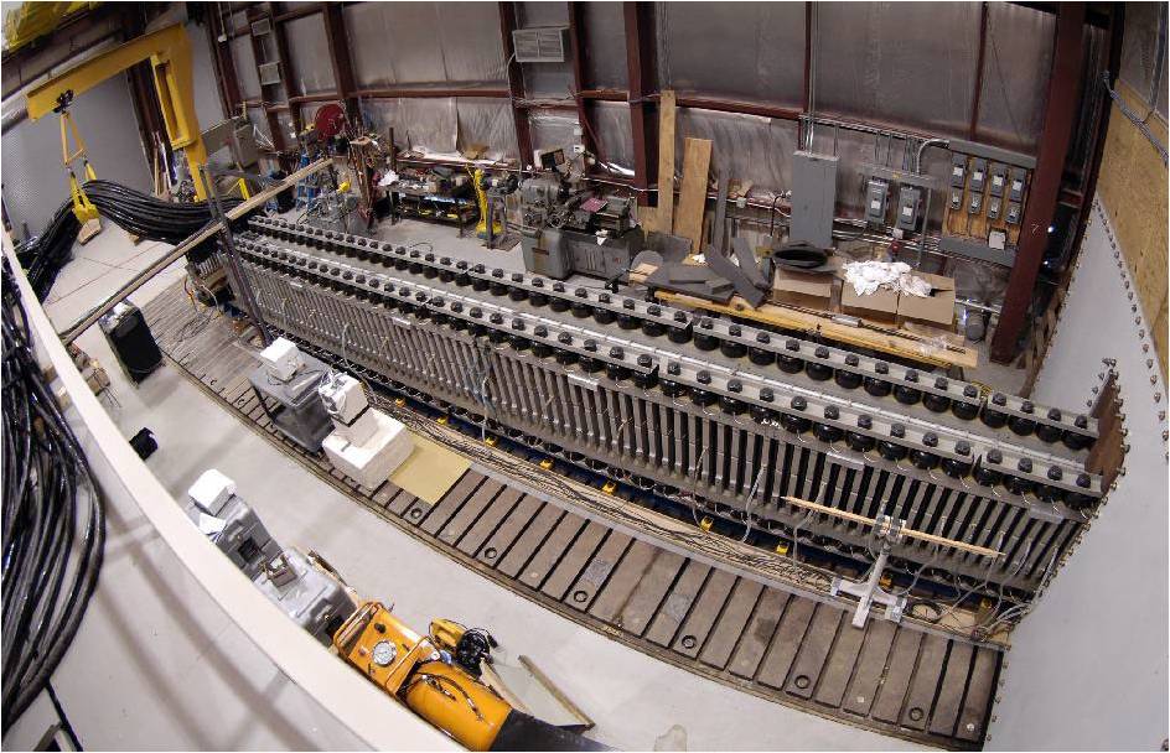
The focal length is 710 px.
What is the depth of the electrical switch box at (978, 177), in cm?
719.1
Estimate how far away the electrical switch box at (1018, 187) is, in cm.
691.4
